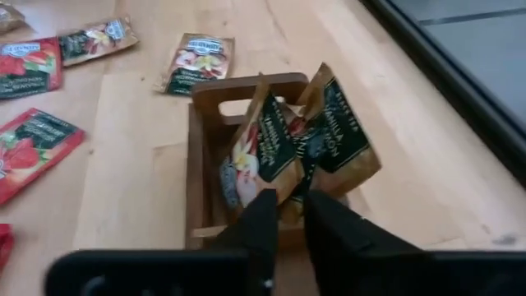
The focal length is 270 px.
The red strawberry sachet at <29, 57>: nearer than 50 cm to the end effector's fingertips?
yes

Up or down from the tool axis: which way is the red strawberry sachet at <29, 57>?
up

